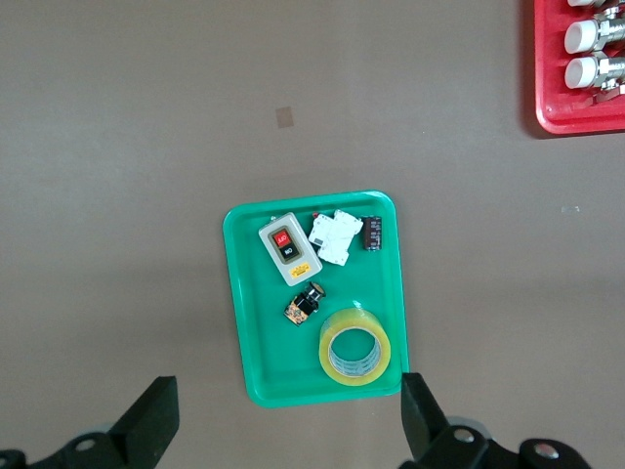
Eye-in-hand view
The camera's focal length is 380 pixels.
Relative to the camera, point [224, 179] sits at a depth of 59 centimetres.
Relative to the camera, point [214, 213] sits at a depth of 60 centimetres.
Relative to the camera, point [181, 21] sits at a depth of 56 centimetres.
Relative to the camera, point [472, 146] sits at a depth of 58 centimetres.
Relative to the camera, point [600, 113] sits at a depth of 57 centimetres.
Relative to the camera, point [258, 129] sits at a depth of 58 centimetres.
